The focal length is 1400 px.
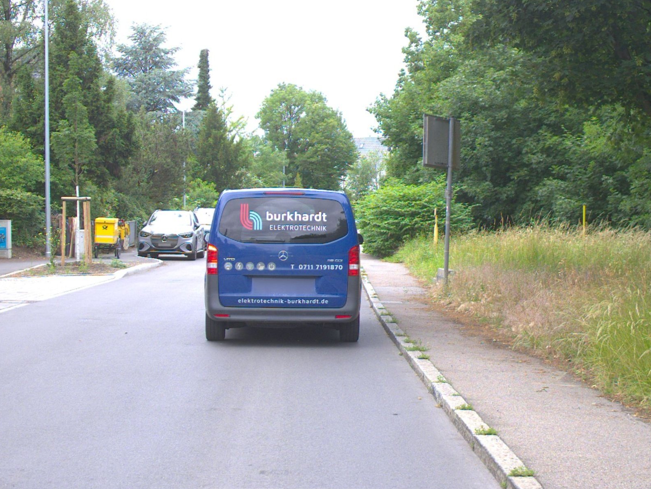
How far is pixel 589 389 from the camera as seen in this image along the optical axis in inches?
489

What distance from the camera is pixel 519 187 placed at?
49.5 meters

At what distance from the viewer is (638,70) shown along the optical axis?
817 inches

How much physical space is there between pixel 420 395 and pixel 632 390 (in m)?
1.78

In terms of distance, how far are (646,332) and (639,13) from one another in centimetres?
1048

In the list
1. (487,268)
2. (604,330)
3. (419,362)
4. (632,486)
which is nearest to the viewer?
(632,486)

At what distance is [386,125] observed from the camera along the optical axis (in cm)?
6128

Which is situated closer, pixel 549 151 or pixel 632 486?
pixel 632 486

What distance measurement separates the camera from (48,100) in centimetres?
4585

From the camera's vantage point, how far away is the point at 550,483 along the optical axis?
7622mm

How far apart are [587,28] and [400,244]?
27.7 m

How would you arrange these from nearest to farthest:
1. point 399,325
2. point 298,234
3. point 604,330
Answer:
point 604,330
point 298,234
point 399,325

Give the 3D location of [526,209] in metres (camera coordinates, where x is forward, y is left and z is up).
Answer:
(49.70, -7.13, 1.22)

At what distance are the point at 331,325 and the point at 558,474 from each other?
806 centimetres

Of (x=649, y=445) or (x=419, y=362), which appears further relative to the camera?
(x=419, y=362)

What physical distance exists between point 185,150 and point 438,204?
61.3 ft

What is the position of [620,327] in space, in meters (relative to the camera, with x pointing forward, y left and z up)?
(12.45, -2.62, -0.73)

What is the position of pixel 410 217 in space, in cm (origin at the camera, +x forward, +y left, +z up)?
(4744, -287, 89)

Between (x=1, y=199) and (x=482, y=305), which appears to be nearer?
(x=482, y=305)

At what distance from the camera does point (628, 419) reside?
10501mm

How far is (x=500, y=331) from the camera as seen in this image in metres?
18.2

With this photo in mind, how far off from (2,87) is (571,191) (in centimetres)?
2217

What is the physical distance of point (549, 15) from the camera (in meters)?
20.7
